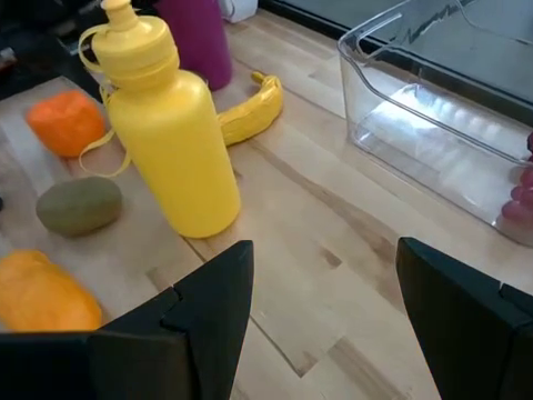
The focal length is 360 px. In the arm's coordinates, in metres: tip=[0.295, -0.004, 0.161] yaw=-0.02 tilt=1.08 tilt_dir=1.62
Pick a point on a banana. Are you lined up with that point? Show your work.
Banana: at (248, 118)
Going straight down, the gripper lands at: (349, 394)
Gap right in the image ≈ -0.087 m
Gap up in the image ≈ 0.270 m
Image right, in the arm's axes = (cos(yaw), sin(yaw)) = (cos(-0.02), sin(-0.02)) = (1.000, -0.020)
Image up, in the arm's axes = (-sin(yaw), cos(yaw)) = (0.020, 1.000)
Move = gap right * image right + gap up * image up = -0.087 * (1.000, -0.020) + 0.270 * (0.020, 1.000) = (-0.082, 0.272) m
Goal = tip + move = (0.295, -0.004) + (-0.082, 0.272) = (0.213, 0.268) m
Length of the move = sqrt((-0.082)^2 + 0.272^2) = 0.284 m
Lined up (within 0.02 m)? 0.284 >= 0.02, so no
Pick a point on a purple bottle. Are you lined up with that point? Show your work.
Purple bottle: at (191, 16)
Going straight down, the gripper lands at: (349, 394)
Gap right in the image ≈ -0.146 m
Gap up in the image ≈ 0.371 m
Image right, in the arm's axes = (cos(yaw), sin(yaw)) = (cos(-0.02), sin(-0.02)) = (1.000, -0.020)
Image up, in the arm's axes = (-sin(yaw), cos(yaw)) = (0.020, 1.000)
Move = gap right * image right + gap up * image up = -0.146 * (1.000, -0.020) + 0.371 * (0.020, 1.000) = (-0.139, 0.374) m
Goal = tip + move = (0.295, -0.004) + (-0.139, 0.374) = (0.156, 0.370) m
Length of the move = sqrt((-0.139)^2 + 0.374^2) = 0.399 m
Lined up (within 0.02 m)? 0.399 >= 0.02, so no
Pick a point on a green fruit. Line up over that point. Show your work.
Green fruit: at (80, 206)
Going straight down, the gripper lands at: (349, 394)
Gap right in the image ≈ -0.226 m
Gap up in the image ≈ 0.146 m
Image right, in the arm's axes = (cos(yaw), sin(yaw)) = (cos(-0.02), sin(-0.02)) = (1.000, -0.020)
Image up, in the arm's axes = (-sin(yaw), cos(yaw)) = (0.020, 1.000)
Move = gap right * image right + gap up * image up = -0.226 * (1.000, -0.020) + 0.146 * (0.020, 1.000) = (-0.223, 0.151) m
Goal = tip + move = (0.295, -0.004) + (-0.223, 0.151) = (0.072, 0.147) m
Length of the move = sqrt((-0.223)^2 + 0.151^2) = 0.269 m
Lined up before moving (within 0.02 m)? 0.269 >= 0.02, so no
